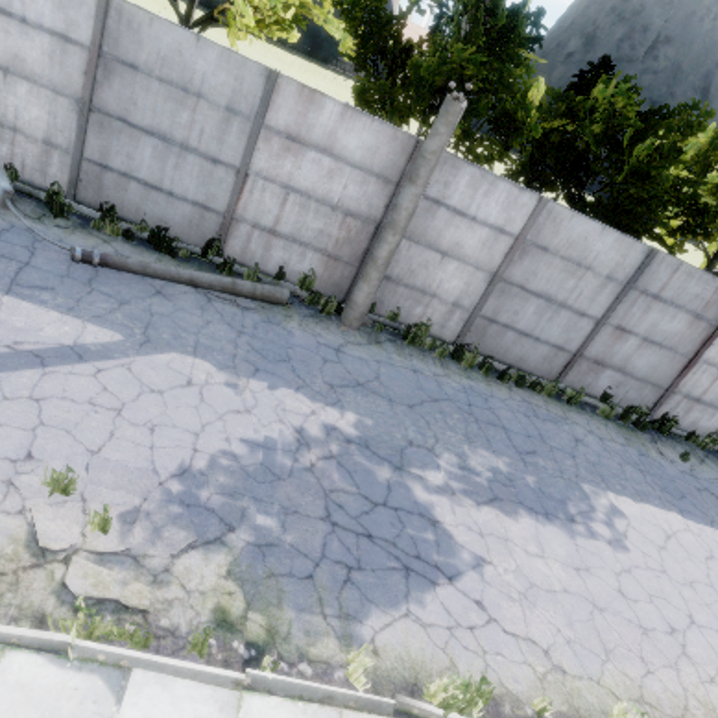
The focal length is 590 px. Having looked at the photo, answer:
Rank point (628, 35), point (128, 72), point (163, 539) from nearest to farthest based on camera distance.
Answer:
point (163, 539), point (128, 72), point (628, 35)

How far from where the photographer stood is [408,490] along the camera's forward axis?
341 inches

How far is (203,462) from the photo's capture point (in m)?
7.27

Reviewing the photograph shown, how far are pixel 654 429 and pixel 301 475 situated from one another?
11.0 meters

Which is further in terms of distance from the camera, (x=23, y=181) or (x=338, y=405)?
(x=23, y=181)

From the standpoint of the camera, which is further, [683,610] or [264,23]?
[264,23]

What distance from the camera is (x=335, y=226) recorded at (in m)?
12.7

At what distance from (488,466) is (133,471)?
610 centimetres

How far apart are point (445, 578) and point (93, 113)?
10.3 m

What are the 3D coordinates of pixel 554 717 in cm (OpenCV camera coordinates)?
(214, 396, 626)

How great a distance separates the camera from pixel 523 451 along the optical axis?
1128cm

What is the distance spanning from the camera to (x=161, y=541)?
5963 mm

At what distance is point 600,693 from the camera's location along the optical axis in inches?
270

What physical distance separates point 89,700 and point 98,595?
36.9 inches

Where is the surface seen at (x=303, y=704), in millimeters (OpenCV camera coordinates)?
(-514, 3189, 5139)

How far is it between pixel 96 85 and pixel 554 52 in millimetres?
82617

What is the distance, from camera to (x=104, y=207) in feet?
39.7

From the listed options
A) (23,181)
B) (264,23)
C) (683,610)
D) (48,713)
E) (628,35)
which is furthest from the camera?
(628,35)

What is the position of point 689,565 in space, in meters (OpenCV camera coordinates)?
(5.76, 3.66, 10.33)

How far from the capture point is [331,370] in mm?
10732

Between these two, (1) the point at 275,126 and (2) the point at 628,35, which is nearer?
(1) the point at 275,126

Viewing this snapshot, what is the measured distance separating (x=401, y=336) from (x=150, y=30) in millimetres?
7469

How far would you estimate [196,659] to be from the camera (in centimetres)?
506
